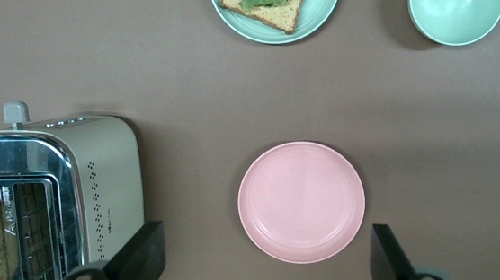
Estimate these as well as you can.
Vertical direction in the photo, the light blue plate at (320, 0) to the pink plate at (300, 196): down.
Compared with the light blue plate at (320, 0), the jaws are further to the left in the image.
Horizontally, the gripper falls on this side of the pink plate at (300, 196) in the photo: left
